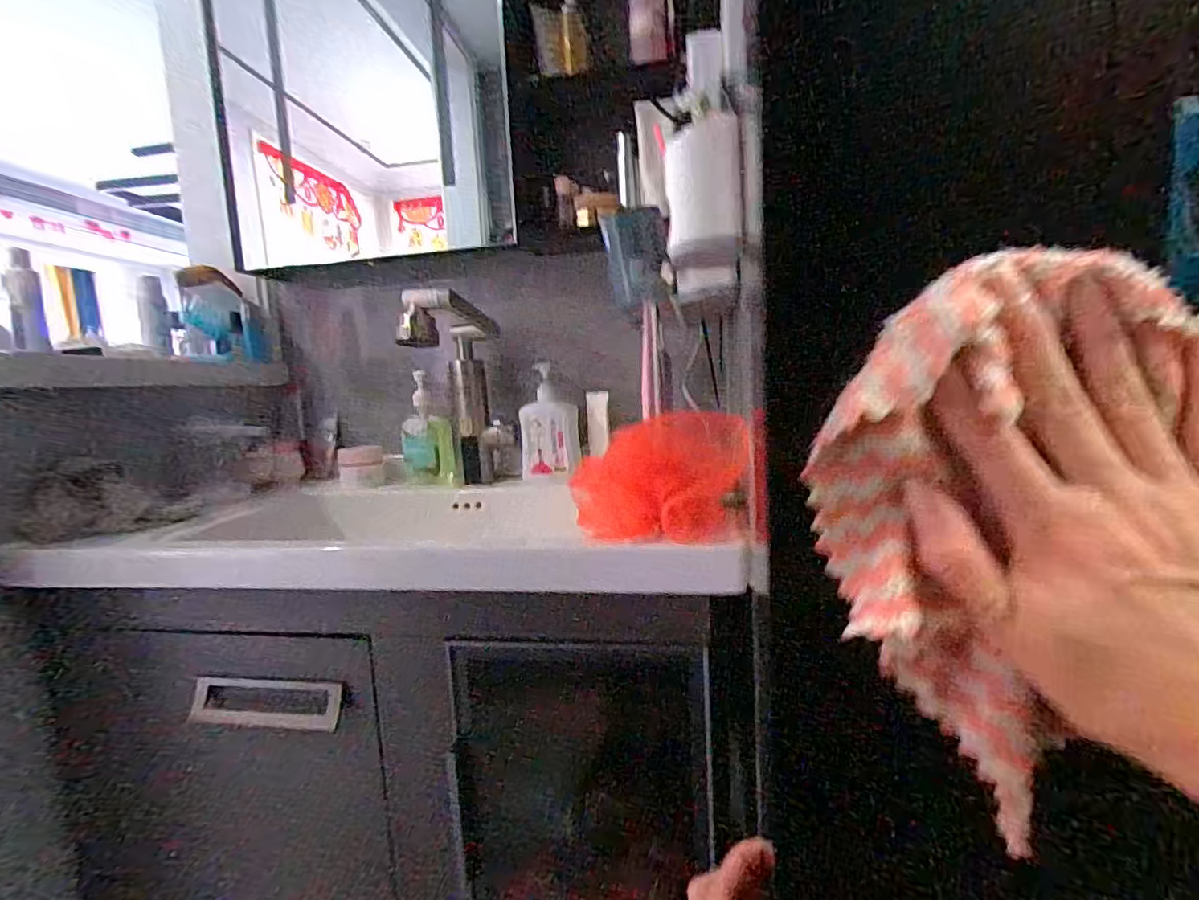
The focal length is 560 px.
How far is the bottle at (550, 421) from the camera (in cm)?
92.3
